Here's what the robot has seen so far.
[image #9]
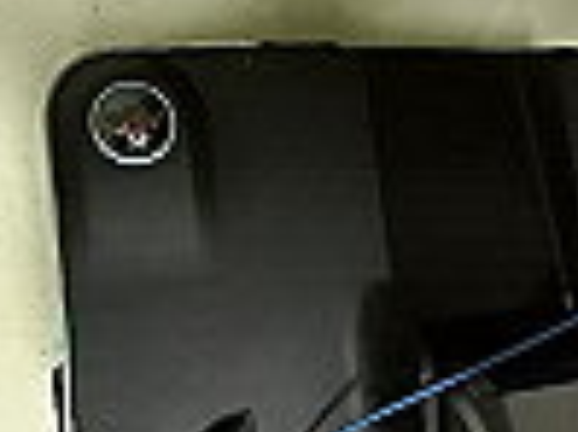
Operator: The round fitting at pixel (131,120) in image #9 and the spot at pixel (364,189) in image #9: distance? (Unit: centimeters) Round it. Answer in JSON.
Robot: {"value_cm": 17}
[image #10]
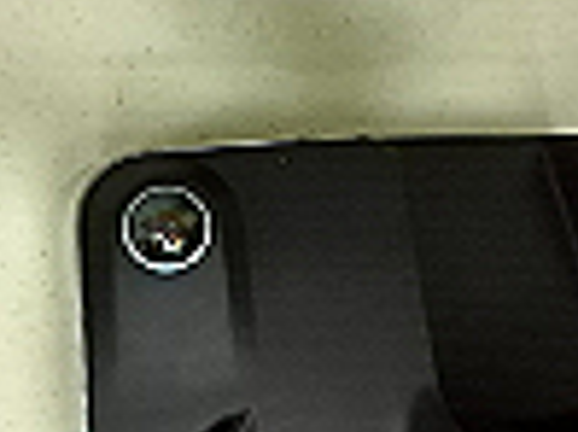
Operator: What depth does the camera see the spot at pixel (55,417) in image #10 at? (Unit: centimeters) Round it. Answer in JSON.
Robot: {"value_cm": 58}
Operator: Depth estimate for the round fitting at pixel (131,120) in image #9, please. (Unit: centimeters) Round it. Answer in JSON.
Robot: {"value_cm": 36}
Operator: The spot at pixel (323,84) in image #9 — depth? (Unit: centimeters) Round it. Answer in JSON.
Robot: {"value_cm": 40}
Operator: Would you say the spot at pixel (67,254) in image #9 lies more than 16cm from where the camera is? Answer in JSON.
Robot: {"value": true}
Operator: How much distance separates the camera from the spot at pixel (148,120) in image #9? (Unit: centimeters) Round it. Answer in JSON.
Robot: {"value_cm": 36}
